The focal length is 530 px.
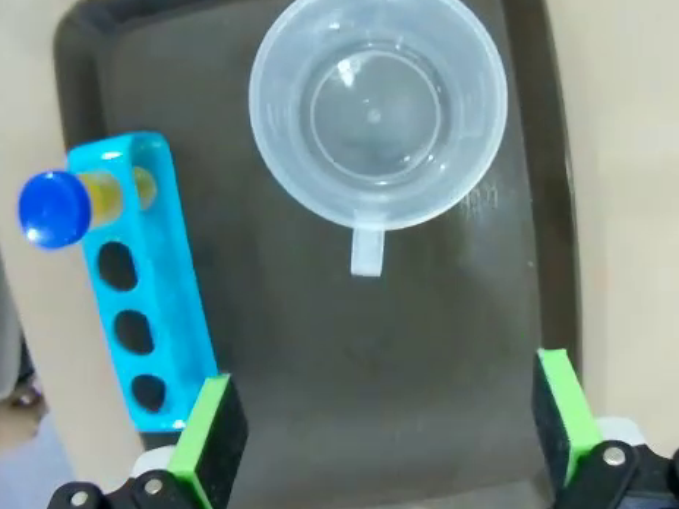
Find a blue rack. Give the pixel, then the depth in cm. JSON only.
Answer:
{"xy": [144, 287], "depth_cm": 27.0}

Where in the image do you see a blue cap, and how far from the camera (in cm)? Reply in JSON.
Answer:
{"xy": [54, 209], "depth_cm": 20.5}

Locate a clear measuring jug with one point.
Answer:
[378,111]

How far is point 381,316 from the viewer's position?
325 mm

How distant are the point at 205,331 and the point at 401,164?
0.517 feet

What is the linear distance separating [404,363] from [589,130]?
0.186m

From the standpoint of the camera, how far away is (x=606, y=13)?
0.910 feet

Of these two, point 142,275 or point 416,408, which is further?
point 416,408

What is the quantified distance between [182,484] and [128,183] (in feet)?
0.638

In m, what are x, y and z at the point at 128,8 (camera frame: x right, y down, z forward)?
(-0.128, -0.148, 0.280)

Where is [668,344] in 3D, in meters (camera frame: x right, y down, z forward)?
(0.232, 0.066, 0.323)

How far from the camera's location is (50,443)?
57.33 inches

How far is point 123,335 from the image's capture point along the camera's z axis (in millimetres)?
278

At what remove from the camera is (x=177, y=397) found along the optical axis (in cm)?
28.5

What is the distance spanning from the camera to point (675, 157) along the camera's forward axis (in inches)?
11.59

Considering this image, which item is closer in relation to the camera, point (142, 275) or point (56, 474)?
point (142, 275)

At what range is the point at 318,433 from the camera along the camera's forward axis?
34.7 cm

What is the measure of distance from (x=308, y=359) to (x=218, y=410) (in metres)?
0.209

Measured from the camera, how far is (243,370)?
0.340 metres
